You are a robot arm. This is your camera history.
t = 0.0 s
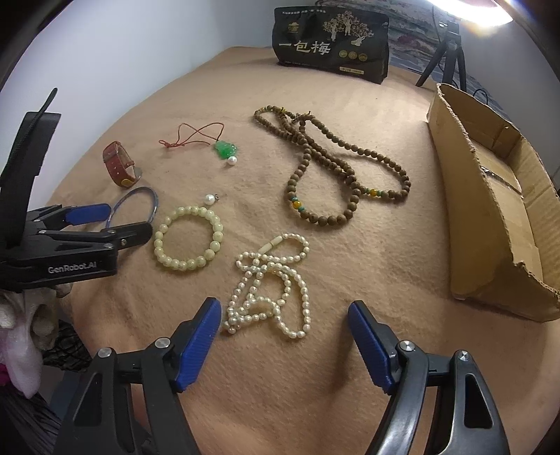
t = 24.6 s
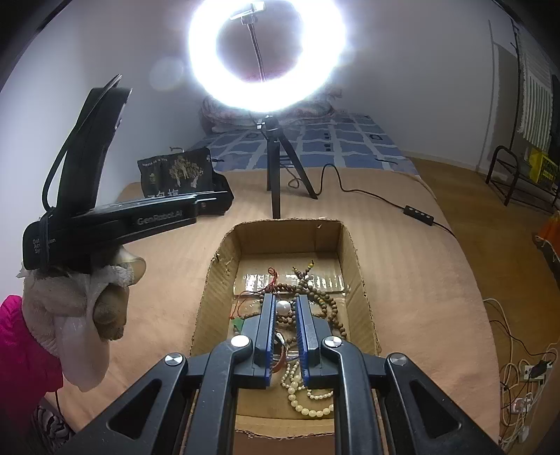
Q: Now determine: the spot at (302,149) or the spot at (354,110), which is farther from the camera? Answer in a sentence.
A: I think the spot at (354,110).
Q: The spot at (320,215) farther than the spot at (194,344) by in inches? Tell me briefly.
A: 9.2 in more distance.
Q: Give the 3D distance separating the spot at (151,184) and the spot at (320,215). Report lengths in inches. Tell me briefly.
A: About 16.4 in.
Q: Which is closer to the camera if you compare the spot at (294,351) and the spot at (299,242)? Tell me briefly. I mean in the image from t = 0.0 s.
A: Should be the spot at (294,351).
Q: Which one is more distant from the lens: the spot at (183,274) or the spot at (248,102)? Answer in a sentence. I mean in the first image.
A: The spot at (248,102) is the more distant one.
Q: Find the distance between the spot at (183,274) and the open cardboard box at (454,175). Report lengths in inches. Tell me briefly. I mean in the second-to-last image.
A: About 8.9 in apart.
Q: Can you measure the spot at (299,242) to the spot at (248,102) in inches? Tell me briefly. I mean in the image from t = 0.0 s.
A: Roughly 9.2 in.
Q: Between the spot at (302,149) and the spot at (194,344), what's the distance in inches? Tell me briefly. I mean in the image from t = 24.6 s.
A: About 29.0 in apart.
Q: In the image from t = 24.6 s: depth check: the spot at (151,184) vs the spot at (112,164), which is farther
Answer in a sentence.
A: The spot at (112,164) is farther.
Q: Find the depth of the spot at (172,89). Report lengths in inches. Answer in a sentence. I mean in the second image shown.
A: It's 29.5 in away.
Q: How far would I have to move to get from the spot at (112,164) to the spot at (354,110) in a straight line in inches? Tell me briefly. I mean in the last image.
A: Estimated: 59.9 in.
